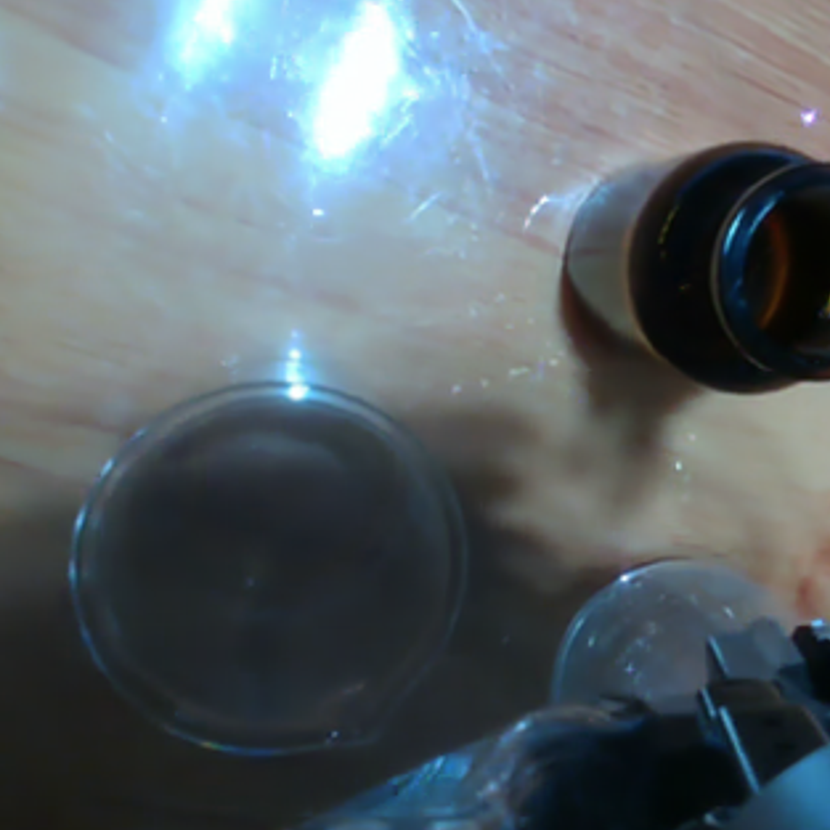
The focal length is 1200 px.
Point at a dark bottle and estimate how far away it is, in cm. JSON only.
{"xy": [741, 245], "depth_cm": 22.6}
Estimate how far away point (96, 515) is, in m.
0.302
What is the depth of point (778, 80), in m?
0.331
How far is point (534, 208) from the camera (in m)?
0.319
